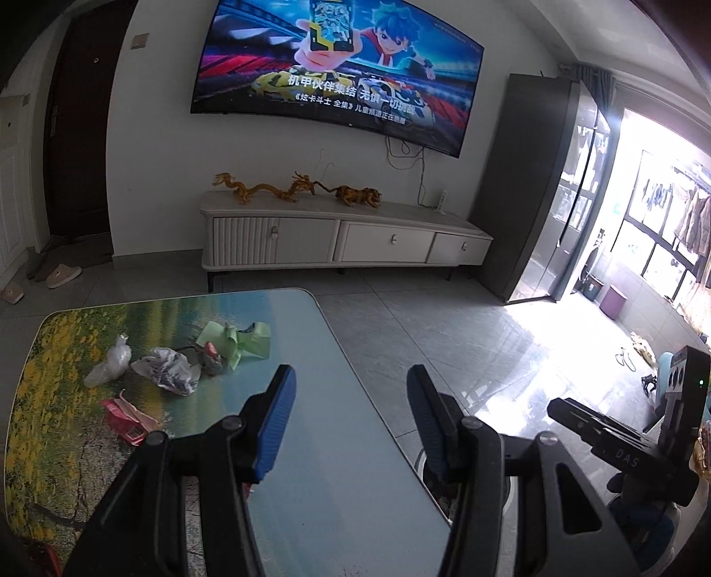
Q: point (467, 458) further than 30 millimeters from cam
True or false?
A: true
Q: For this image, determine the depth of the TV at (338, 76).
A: 983 millimeters
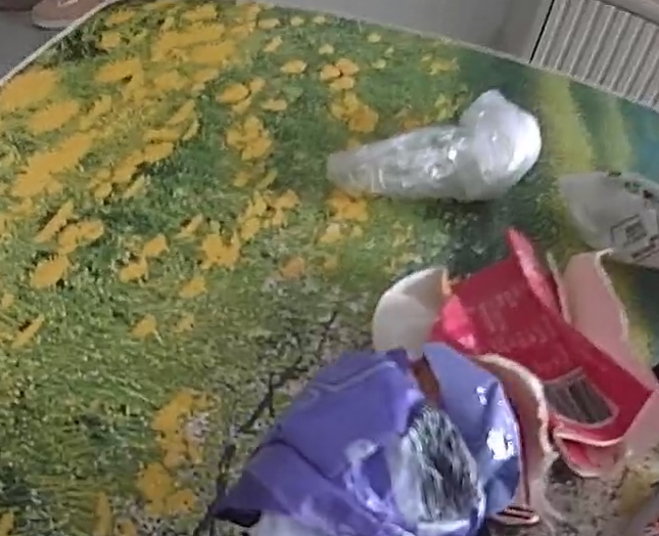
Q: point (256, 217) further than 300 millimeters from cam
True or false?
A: false
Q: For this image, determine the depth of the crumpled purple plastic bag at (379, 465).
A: 94 millimeters
